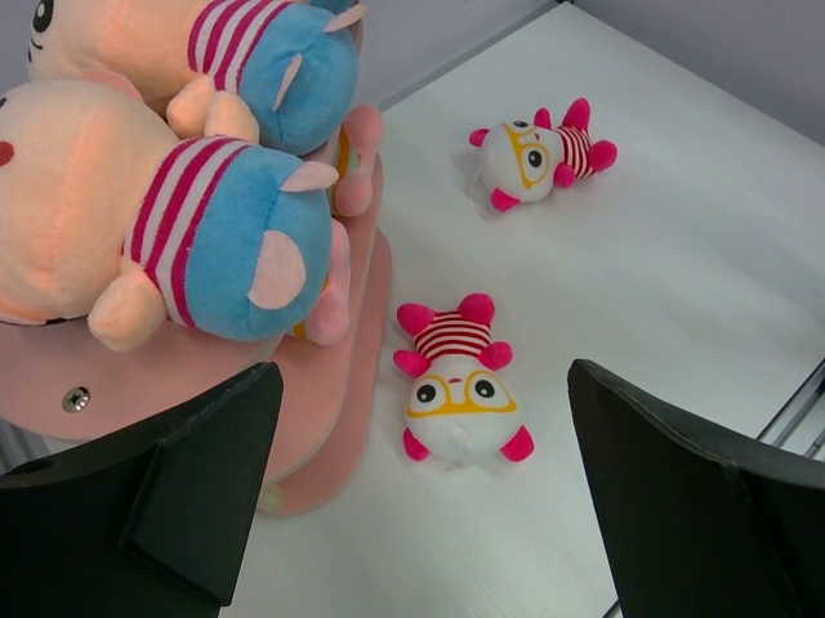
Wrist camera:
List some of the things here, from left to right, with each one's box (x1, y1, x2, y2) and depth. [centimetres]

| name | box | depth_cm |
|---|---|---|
| peach and blue plush toy | [0, 71, 343, 351] | 19.7 |
| peach and blue plush toy | [28, 0, 366, 156] | 25.2 |
| white and pink plush toy | [394, 294, 535, 465] | 51.0 |
| peach and blue plush toy | [469, 98, 617, 212] | 66.8 |

